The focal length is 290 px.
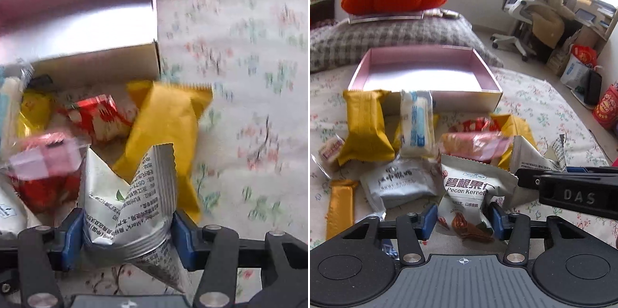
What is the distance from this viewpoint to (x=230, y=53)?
293 mm

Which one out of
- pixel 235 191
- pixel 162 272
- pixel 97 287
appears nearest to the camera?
pixel 162 272

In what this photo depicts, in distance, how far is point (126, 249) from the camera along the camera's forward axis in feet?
0.35

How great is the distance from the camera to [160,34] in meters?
0.32

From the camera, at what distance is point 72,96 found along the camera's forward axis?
0.28 m

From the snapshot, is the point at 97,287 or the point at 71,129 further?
the point at 71,129

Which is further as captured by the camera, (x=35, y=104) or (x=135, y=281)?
(x=35, y=104)

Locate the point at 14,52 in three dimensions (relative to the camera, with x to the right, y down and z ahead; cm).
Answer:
(-18.3, -13.6, 33.9)

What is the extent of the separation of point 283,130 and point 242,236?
102 mm

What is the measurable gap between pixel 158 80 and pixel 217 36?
0.320 feet

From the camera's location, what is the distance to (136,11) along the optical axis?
348mm

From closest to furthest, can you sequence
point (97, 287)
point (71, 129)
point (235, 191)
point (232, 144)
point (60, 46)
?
point (97, 287) < point (235, 191) < point (232, 144) < point (71, 129) < point (60, 46)

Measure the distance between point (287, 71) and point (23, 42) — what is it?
33.3cm

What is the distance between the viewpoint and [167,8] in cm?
35.0

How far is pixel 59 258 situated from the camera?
0.282 feet

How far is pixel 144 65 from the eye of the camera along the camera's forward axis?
26.3cm

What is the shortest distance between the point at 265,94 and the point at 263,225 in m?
0.13

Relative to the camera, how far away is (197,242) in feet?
0.32

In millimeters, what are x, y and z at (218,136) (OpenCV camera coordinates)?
(54, -14, 240)

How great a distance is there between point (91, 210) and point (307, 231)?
0.16 meters

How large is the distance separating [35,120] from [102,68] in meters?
0.08

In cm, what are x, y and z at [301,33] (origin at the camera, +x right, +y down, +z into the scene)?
(18.8, -14.8, 30.8)
